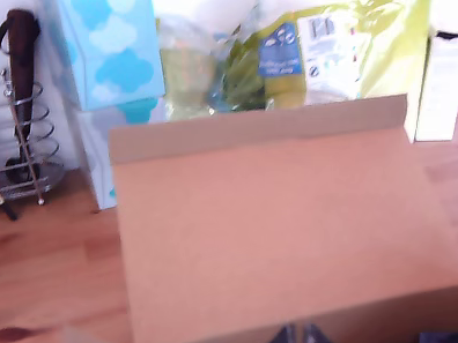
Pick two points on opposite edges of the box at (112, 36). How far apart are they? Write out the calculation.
True span ≈ 11.9 cm
Edge pixels: (47, 46), (155, 30)
Span in pixels = √((155 − 47)² + (46 − 30)²) = 109 px
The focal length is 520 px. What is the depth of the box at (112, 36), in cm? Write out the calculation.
Depth = focal length × true span / span in pixels = 520 × 11.9 / 109 = 56.8 cm
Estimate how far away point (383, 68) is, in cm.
68.7
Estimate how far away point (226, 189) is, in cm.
37.2
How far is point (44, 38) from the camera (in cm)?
59.4
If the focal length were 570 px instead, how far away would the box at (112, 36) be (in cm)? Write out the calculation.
Depth = focal length × true span / span in pixels = 570 × 11.9 / 109 = 62.2 cm
